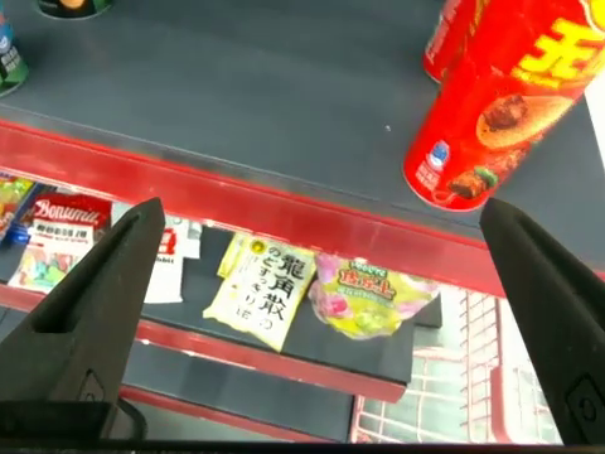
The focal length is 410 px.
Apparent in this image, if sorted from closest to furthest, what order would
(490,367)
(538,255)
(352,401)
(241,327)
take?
(538,255) → (490,367) → (241,327) → (352,401)

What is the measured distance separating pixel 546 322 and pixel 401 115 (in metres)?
0.280

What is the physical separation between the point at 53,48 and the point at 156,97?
4.07 inches

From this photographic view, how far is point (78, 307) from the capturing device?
0.079 m

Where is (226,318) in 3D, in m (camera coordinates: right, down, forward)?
(-0.119, 0.143, 0.645)

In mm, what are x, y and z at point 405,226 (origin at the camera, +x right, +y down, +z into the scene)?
(70, 0, 289)

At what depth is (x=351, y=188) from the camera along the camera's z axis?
0.968 ft

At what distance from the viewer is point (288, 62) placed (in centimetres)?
36.4

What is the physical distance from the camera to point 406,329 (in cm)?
70.0

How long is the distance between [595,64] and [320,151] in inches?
6.62

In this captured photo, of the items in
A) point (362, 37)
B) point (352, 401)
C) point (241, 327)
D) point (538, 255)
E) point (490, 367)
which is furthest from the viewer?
point (352, 401)

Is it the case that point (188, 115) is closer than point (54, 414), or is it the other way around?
point (54, 414)

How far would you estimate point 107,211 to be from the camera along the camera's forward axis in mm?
683

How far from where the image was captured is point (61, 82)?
0.314 m

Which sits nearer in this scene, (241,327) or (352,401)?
(241,327)

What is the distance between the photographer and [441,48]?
352mm

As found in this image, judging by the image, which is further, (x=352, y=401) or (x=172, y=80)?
(x=352, y=401)

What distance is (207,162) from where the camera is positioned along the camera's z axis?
0.959 feet

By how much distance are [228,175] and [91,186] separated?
0.343ft

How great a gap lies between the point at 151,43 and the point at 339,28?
6.90 inches

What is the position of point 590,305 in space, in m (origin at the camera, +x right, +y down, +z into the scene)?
(0.057, 0.016, 0.085)

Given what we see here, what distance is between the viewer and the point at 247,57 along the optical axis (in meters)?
0.362

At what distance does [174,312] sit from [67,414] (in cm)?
62.5
